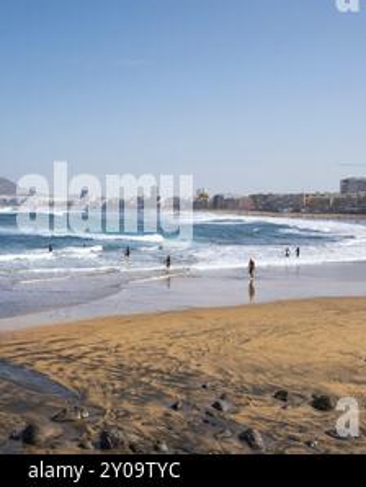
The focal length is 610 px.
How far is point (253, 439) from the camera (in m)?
7.371
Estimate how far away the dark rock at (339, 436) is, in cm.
761.1
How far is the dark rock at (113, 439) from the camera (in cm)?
727.7
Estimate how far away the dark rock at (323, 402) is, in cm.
875.0
